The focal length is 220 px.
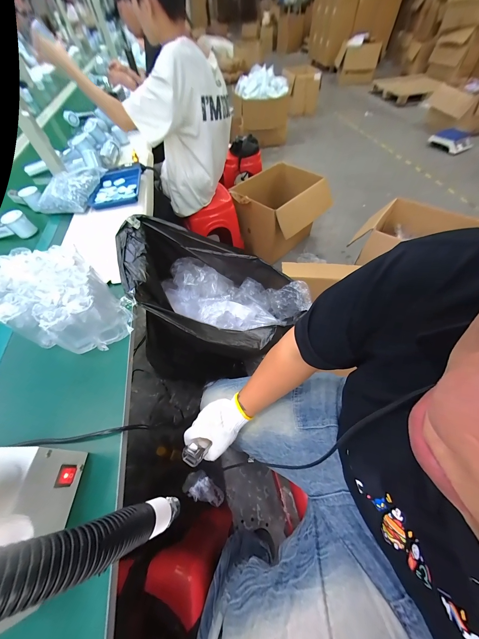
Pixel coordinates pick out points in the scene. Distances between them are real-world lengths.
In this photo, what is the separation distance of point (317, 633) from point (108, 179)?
122.1 centimetres

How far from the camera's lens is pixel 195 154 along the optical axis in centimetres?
101.7

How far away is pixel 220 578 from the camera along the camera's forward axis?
1.528 feet

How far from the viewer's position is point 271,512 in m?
0.858

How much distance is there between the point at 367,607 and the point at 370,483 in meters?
0.172

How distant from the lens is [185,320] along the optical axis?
23.42 inches

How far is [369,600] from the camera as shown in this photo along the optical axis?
0.299 metres

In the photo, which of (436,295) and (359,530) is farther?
(359,530)

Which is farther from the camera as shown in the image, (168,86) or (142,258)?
(168,86)

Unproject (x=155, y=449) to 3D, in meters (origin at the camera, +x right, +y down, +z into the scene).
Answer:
(-0.366, 0.564, 0.972)

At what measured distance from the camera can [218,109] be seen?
93.5cm

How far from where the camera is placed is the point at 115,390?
2.282 ft

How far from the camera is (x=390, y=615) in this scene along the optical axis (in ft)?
0.942

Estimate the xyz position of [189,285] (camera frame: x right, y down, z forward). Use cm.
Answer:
(-16.8, -11.5, 75.1)

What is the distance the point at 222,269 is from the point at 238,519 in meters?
0.948

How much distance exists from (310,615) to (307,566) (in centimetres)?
5.7

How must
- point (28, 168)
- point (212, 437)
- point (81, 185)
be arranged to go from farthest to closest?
point (28, 168) > point (81, 185) > point (212, 437)

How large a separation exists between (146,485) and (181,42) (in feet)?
5.226

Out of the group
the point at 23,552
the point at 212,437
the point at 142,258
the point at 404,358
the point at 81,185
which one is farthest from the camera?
the point at 81,185

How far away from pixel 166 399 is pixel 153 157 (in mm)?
1155

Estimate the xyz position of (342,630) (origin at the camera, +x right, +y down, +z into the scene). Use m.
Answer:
(0.126, 0.380, 0.274)

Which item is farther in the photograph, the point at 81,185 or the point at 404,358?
the point at 81,185

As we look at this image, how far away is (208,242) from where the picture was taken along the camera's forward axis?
2.518 ft
